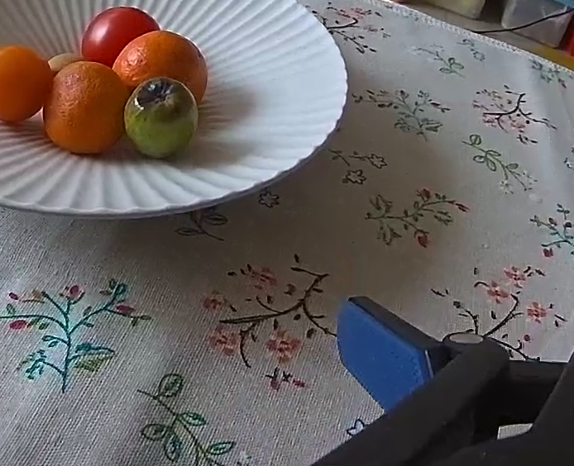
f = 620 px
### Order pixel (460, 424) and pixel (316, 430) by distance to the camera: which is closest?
pixel (460, 424)

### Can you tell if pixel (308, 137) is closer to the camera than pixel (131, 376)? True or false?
False.

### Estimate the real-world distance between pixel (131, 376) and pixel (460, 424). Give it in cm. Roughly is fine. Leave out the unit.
13

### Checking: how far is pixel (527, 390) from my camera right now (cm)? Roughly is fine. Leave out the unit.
9

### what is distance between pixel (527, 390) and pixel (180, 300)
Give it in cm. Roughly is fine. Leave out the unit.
14

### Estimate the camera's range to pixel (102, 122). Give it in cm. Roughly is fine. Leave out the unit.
22

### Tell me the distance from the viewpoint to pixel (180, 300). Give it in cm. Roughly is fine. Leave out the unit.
21

